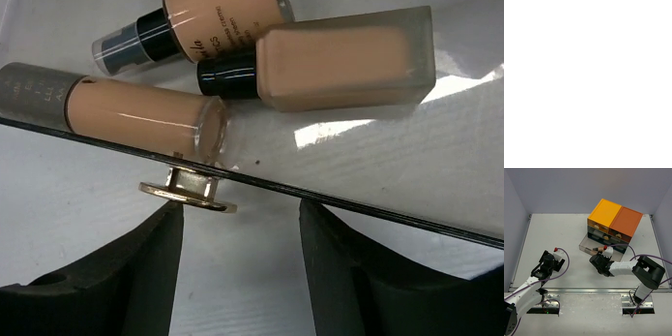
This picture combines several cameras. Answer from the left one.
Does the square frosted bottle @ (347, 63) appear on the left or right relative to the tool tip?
right
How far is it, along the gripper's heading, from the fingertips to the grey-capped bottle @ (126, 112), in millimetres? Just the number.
47
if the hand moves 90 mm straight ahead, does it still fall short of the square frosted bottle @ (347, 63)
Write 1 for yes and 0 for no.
0
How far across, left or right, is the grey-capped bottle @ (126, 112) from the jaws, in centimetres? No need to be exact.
left: 5
